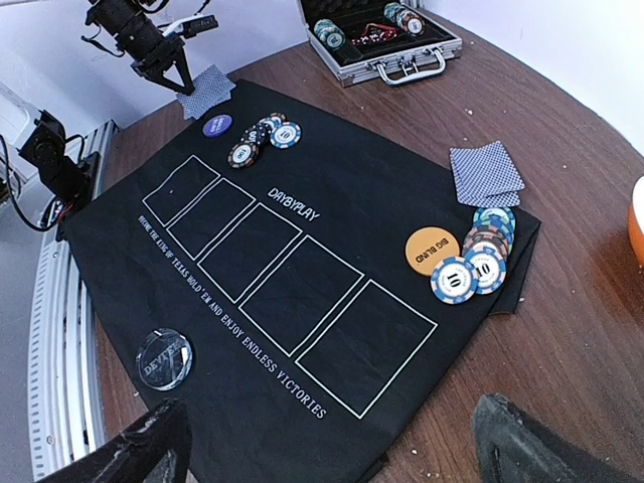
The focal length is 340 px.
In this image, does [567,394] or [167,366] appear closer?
[567,394]

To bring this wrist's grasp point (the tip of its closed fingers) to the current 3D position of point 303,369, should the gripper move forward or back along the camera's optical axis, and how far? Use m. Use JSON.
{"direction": "forward", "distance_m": 0.166}

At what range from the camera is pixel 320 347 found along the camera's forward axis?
0.266m

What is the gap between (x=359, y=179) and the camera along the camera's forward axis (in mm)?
354

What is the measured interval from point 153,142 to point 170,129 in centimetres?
3.6

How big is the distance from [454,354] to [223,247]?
0.799 ft

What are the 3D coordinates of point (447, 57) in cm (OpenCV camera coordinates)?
(18.8, -28.2, 46.1)

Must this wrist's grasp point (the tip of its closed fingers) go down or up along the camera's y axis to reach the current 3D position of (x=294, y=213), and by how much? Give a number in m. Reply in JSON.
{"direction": "up", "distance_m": 0.080}

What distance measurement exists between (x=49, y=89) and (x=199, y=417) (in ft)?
2.287

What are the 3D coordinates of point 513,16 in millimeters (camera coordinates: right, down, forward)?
(304, -361, 417)

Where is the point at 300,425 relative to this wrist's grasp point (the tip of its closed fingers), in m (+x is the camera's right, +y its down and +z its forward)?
(-0.022, 0.086, 0.140)

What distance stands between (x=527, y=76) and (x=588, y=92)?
9.7cm

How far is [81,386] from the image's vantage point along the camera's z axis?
288mm

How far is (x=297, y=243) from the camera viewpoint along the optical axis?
328 mm

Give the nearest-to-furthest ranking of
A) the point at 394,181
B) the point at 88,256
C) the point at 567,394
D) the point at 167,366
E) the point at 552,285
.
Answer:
the point at 567,394, the point at 552,285, the point at 167,366, the point at 394,181, the point at 88,256

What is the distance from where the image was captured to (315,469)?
20.9 centimetres

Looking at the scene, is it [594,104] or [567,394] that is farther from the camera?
[594,104]

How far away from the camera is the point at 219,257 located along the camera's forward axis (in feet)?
1.110

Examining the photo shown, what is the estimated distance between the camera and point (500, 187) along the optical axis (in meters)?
0.299

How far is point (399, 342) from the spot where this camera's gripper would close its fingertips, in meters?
0.174

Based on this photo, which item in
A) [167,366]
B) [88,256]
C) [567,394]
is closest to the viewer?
[567,394]

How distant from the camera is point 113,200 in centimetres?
42.2

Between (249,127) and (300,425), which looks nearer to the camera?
(300,425)

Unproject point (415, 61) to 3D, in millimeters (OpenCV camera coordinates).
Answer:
(131, -263, 451)

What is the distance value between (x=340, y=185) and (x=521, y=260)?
19.4 cm

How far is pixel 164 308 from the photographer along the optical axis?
1.041ft

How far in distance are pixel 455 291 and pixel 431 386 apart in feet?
0.263
